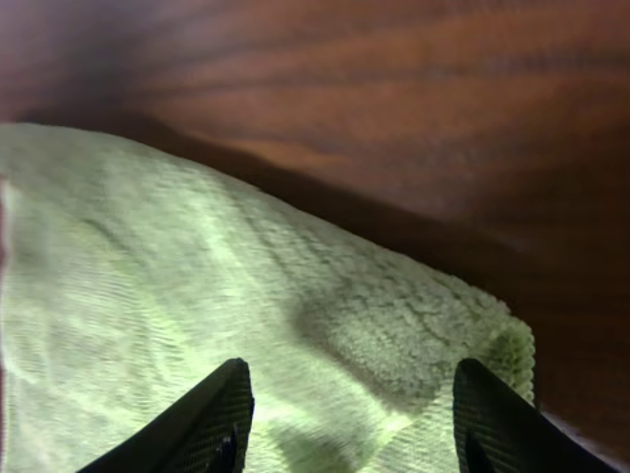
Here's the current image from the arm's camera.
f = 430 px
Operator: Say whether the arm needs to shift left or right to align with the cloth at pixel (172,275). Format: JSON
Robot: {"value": "left"}
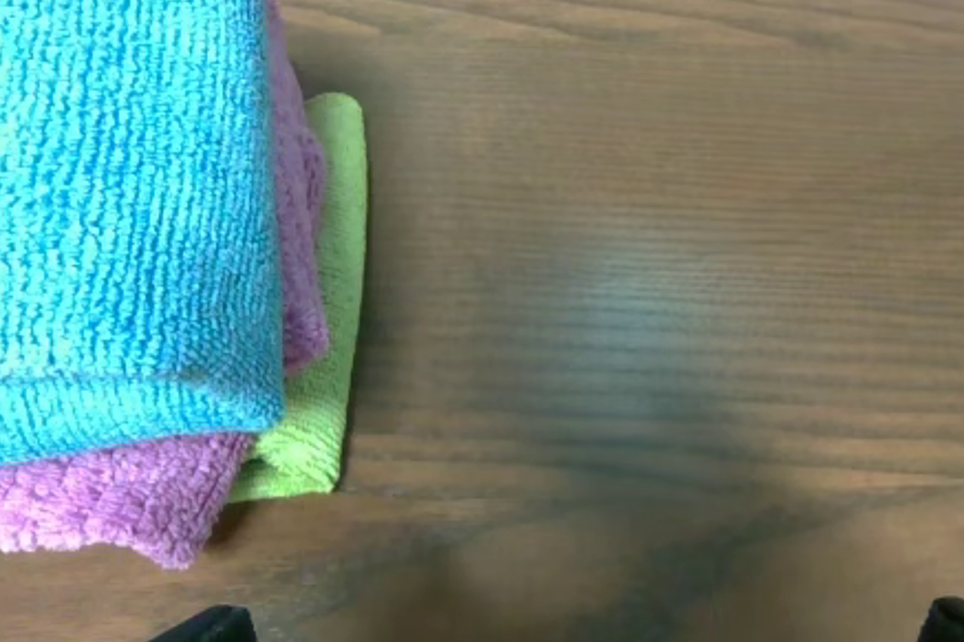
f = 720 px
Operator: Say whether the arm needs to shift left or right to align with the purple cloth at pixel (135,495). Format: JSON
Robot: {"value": "left"}
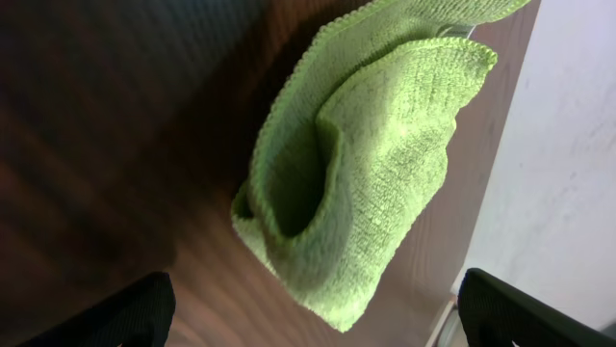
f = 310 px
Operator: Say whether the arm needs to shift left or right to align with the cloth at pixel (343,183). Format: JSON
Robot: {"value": "right"}
